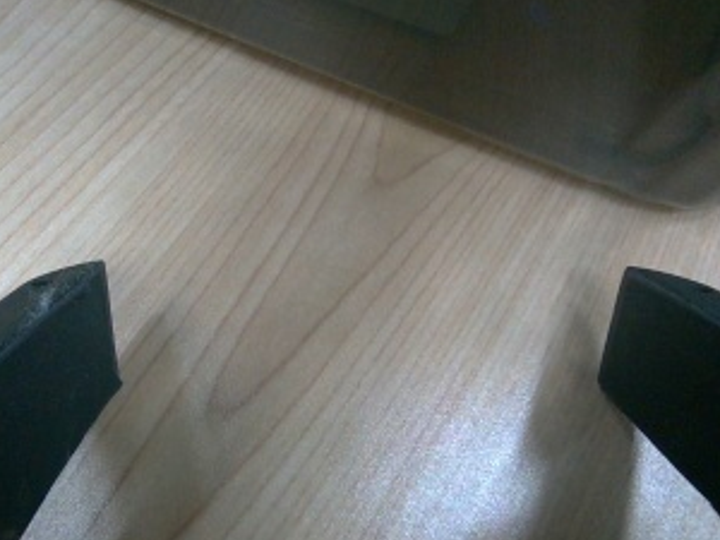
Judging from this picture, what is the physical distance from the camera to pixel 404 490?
9.0 centimetres

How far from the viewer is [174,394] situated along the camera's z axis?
0.306 ft

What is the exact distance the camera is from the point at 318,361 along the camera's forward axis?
9.9cm

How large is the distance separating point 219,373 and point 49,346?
0.04m

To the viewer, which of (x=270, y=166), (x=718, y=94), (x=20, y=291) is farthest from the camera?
(x=270, y=166)

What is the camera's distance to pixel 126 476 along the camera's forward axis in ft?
0.28

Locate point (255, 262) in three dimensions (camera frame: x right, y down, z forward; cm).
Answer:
(-2.2, -0.1, 10.6)

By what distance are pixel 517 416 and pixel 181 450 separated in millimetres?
61

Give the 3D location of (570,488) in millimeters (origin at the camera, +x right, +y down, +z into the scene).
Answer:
(36, 38, 93)

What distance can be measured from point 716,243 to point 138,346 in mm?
122

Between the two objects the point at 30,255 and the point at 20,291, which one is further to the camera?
the point at 30,255

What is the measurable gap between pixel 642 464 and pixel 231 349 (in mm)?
76

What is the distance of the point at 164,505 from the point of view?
0.09m

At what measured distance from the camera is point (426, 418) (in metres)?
0.10

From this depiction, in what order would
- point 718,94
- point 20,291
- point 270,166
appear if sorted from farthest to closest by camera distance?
point 270,166
point 718,94
point 20,291

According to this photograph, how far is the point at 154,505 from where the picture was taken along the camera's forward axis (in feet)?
0.28

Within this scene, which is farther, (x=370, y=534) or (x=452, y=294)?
(x=452, y=294)

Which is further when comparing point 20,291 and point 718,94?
point 718,94

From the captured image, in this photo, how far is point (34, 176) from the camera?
0.11 metres

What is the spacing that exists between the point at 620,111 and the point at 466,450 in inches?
2.72

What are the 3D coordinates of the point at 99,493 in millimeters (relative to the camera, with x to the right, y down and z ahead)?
(-45, 38, 85)

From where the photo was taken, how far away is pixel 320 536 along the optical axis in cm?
8.6

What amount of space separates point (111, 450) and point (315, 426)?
0.119 feet
